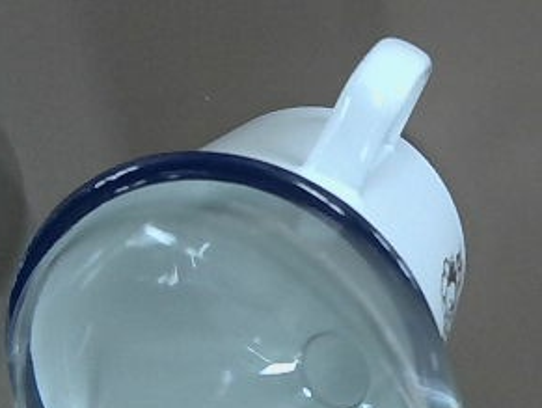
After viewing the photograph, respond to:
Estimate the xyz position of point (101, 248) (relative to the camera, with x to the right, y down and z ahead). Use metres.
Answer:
(-0.039, 0.010, 0.209)

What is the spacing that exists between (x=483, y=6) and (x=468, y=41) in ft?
0.038

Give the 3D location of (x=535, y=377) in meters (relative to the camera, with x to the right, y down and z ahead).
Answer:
(0.090, 0.059, 0.287)

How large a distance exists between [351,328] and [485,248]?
0.330ft

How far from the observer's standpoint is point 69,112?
31.7cm

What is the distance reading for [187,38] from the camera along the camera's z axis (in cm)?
29.4

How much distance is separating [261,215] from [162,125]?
0.122 meters

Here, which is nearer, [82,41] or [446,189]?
[446,189]

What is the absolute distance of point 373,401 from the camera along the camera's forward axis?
200mm

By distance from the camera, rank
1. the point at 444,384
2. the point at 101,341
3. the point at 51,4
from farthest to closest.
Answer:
the point at 51,4 > the point at 101,341 > the point at 444,384

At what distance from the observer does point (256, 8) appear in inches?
11.14

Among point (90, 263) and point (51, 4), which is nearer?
point (90, 263)

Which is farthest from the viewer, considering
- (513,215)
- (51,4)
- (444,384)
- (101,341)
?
(51,4)

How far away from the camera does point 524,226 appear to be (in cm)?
27.4

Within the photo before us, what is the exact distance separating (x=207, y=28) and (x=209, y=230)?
11.3 cm

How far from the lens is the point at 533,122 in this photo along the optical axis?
10.39 inches

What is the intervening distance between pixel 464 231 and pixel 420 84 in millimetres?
84

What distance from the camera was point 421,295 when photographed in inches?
7.45

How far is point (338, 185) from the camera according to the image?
20.3 centimetres

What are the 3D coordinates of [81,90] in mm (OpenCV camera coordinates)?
(-66, -40, 312)

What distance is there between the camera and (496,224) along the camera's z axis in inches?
10.90

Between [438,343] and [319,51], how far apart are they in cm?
12.3

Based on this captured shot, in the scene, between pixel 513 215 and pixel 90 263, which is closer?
pixel 90 263
